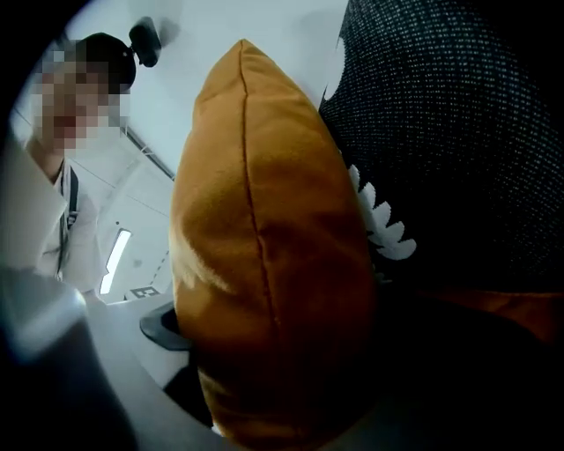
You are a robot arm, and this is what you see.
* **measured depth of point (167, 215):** 227.1 centimeters.
